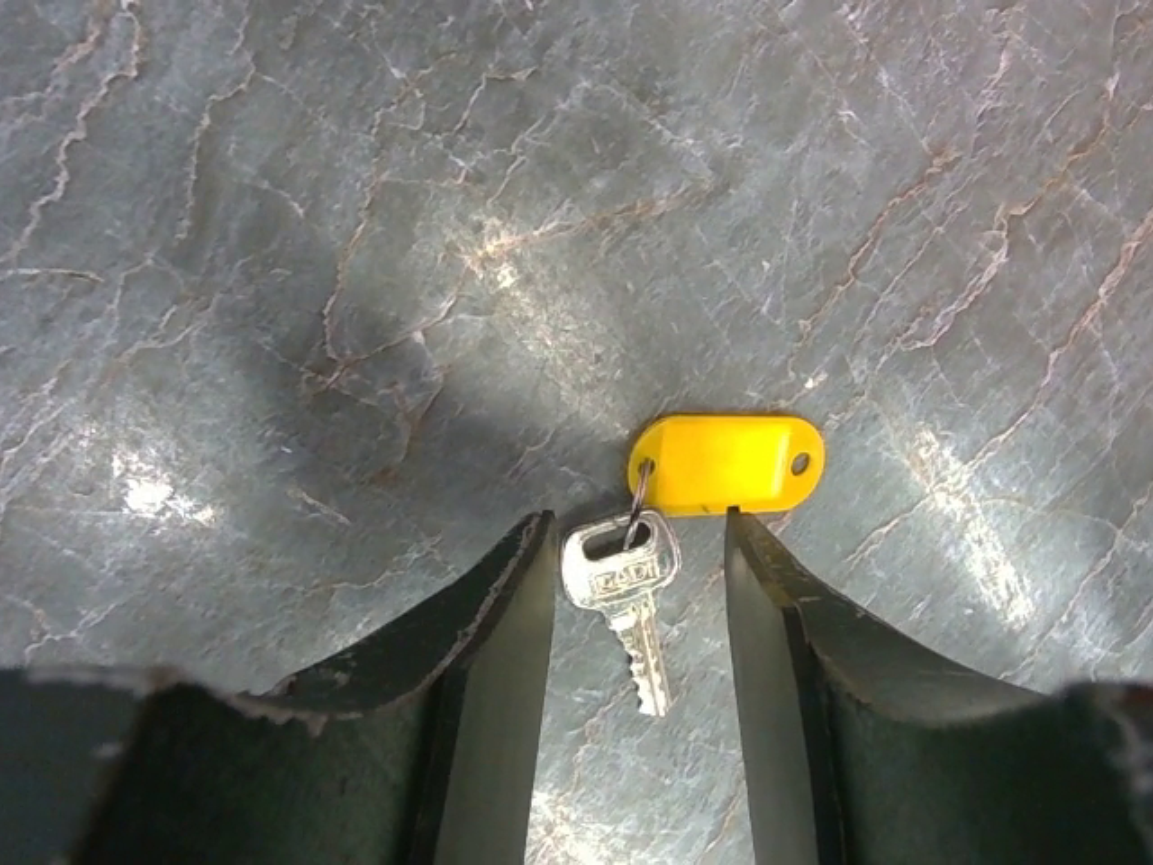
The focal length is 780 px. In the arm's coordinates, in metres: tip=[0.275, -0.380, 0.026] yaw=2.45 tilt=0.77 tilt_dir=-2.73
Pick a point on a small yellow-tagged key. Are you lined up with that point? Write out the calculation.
Small yellow-tagged key: at (725, 460)
Spot straight below the gripper: (615, 512)
Gap right in the image ≈ 0.025 m
Gap up in the image ≈ 0.009 m
Image right, in the arm's axes = (cos(yaw), sin(yaw)) = (cos(2.45), sin(2.45)) = (-0.770, 0.638)
Image up, in the arm's axes = (-sin(yaw), cos(yaw)) = (-0.638, -0.770)
Move = gap right · image right + gap up · image up = 0.025 · (-0.770, 0.638) + 0.009 · (-0.638, -0.770) = (-0.025, 0.009) m
New position = tip + move = (0.275, -0.380) + (-0.025, 0.009) = (0.250, -0.371) m
Length of the move = √((-0.025)² + 0.009²) = 0.027 m
Lined up (within 0.02 m)? 0.027 ≥ 0.02, so no
